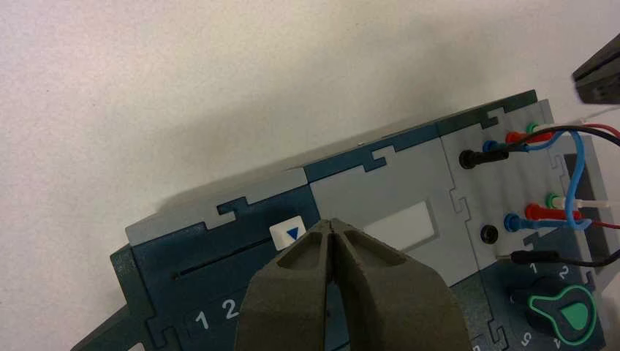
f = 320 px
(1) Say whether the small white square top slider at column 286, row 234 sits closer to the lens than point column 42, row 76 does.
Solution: yes
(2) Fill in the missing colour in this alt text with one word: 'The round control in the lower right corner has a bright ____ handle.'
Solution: Green
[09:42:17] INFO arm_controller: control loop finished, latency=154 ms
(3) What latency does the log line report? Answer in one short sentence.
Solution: The log line reports a latency of 154 ms.
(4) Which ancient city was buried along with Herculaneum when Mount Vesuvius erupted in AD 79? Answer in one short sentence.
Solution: The city of Pompeii was buried in that eruption.
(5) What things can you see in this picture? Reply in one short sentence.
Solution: There is a grey and dark blue panel with a white sliding piece, a knob, coloured plugs and cables, and dark gripper jaws on a pale surface.
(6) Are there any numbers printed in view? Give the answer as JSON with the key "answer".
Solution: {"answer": "yes"}
